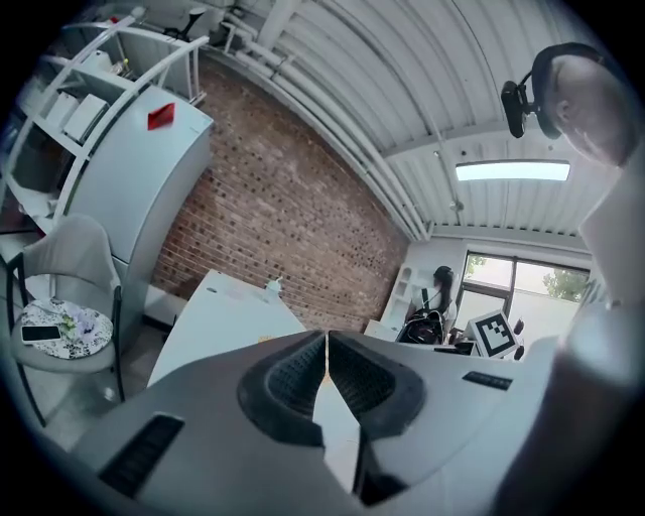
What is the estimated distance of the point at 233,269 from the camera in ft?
4.09

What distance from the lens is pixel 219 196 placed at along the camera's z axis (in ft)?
3.57

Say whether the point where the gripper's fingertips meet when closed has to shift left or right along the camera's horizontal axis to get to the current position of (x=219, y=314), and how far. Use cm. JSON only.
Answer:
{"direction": "left", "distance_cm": 41.6}

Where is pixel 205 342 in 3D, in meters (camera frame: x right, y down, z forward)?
(-0.326, 0.235, 0.326)

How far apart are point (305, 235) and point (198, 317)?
1.31m

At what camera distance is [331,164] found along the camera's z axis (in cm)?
166.8

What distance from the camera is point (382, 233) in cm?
239.4

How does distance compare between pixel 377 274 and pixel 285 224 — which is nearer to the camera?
pixel 285 224

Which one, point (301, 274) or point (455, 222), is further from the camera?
point (455, 222)

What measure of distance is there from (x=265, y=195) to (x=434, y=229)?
3105 mm

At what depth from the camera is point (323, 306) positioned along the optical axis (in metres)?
1.88

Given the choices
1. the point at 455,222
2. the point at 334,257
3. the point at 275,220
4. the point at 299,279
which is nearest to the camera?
the point at 275,220

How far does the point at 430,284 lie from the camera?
2237 millimetres

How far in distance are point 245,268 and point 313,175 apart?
3.956 feet

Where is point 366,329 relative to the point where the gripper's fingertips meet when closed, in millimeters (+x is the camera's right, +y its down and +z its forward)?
(719, 1162, 2269)

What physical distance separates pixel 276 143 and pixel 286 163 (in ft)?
0.76

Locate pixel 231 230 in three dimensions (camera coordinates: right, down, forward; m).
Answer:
(-0.796, -0.234, 1.193)

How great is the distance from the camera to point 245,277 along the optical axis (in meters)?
1.32

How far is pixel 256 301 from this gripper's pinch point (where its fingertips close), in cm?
91.2

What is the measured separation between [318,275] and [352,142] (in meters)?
1.59

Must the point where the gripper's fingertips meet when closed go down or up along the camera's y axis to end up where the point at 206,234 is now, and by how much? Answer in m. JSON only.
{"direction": "up", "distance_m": 0.244}

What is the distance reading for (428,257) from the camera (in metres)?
2.61

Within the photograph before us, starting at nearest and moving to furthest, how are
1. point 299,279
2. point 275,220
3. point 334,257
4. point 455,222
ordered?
point 275,220
point 299,279
point 334,257
point 455,222

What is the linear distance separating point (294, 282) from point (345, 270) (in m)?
0.73

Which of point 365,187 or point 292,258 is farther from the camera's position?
point 365,187

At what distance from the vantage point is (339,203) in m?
1.81

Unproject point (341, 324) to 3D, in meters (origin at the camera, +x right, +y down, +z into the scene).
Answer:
(0.263, 0.986, 2.126)
